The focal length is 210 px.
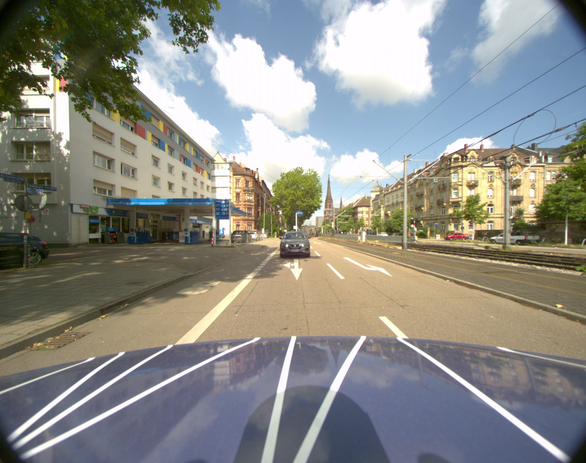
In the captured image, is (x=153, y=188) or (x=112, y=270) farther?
(x=153, y=188)

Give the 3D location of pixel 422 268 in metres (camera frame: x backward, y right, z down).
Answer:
(-8.23, 5.12, 1.37)

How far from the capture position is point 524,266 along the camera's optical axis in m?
9.34

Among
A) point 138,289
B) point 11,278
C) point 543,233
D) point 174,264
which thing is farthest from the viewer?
point 543,233

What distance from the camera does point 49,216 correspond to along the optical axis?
56.3ft

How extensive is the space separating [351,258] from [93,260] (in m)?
14.4

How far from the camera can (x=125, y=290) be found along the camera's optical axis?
19.3 feet

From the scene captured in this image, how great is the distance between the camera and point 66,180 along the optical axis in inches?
708

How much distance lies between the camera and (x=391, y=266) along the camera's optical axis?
29.7ft

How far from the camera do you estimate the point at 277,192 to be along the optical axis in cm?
5584

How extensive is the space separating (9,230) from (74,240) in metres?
5.40

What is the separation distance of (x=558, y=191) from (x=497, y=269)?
22415mm

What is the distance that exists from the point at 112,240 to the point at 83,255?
8183 millimetres

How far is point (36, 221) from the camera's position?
16091 millimetres

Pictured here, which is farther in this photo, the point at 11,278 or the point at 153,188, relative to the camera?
the point at 153,188

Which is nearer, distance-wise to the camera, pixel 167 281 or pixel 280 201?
pixel 167 281

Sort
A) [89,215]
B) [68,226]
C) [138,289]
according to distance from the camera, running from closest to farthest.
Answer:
[138,289]
[68,226]
[89,215]

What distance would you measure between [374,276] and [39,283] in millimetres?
10749

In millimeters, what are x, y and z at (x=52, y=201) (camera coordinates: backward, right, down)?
(-17847, -20937, -2801)

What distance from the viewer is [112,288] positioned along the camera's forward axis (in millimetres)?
6007

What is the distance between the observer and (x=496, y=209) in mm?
45608

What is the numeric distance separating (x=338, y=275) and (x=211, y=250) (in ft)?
40.2

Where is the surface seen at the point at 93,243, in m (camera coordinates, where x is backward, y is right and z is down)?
(-20.18, -19.71, 0.98)
